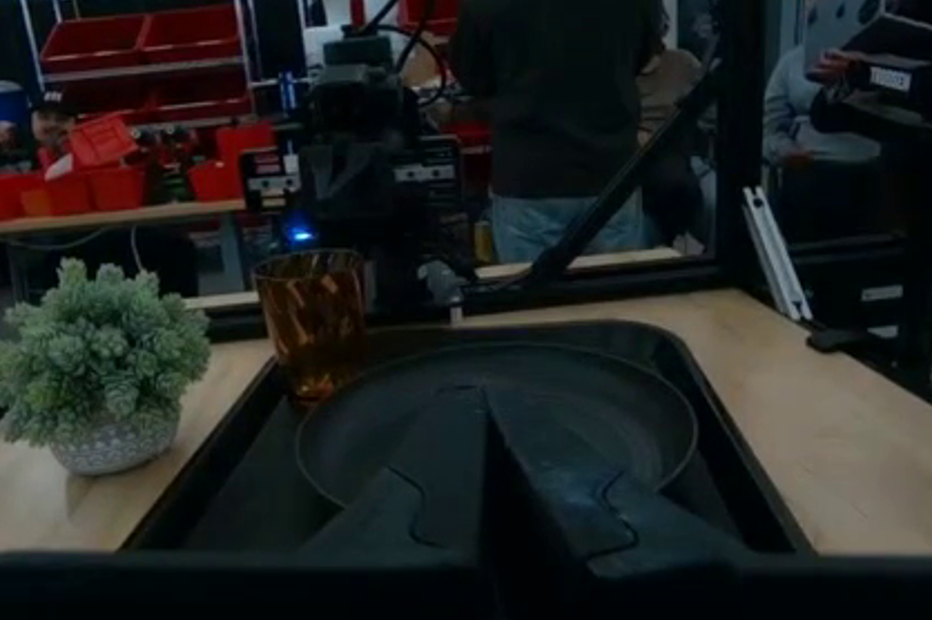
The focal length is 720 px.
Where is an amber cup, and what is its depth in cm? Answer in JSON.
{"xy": [311, 282], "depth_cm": 56.1}
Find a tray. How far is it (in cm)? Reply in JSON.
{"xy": [239, 505], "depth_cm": 45.3}
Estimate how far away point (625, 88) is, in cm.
157.3
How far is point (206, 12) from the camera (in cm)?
350.6
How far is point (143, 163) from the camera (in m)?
2.125
